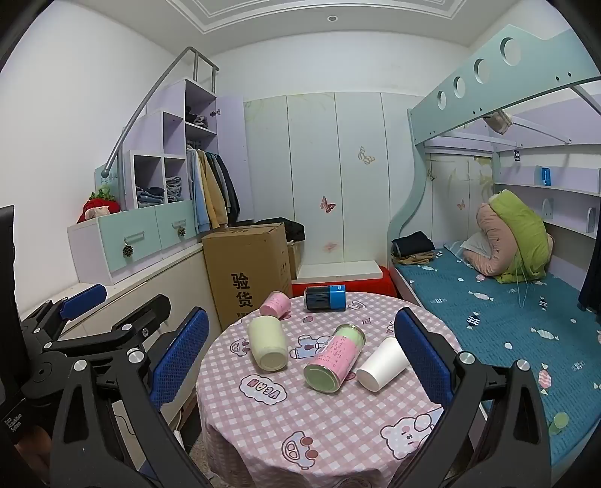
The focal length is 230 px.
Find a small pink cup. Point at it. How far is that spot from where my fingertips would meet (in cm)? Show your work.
Where the fingertips would meet: pixel (301, 308), depth ≈ 12.9 cm
Small pink cup: pixel (276, 305), depth ≈ 58.2 cm
Ahead = object depth - fingertip depth = 58.2 - 12.9 = 45.3 cm
Right of the fingertips ≈ -6.0 cm
Down from the fingertips ≈ 12.1 cm
Total distance = √(ahead² + right² + down²) = √(45.3² + (-6.0)² + 12.1²) = 47.3 cm
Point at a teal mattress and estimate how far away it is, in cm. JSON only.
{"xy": [470, 305], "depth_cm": 91.5}
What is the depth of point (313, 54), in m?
1.54
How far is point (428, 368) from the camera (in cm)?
7.1
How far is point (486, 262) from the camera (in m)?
1.17
